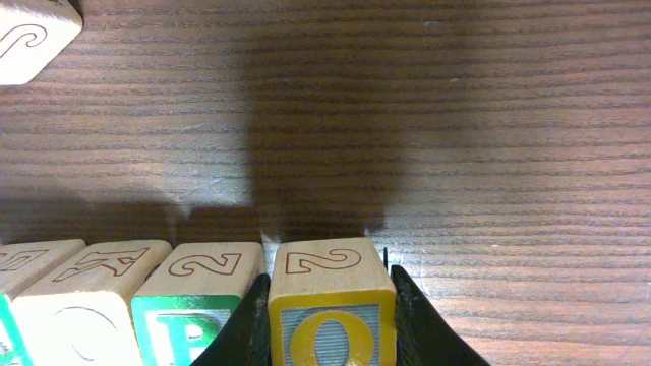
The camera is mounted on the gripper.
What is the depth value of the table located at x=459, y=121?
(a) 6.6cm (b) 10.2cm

b

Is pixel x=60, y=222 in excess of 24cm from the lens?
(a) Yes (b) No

b

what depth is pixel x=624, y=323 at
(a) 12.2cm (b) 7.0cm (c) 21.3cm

a

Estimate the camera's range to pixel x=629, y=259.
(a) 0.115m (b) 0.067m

a

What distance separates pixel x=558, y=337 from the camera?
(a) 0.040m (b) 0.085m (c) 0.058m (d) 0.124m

d

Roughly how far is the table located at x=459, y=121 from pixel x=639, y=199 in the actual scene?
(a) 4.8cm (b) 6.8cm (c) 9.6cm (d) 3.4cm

b

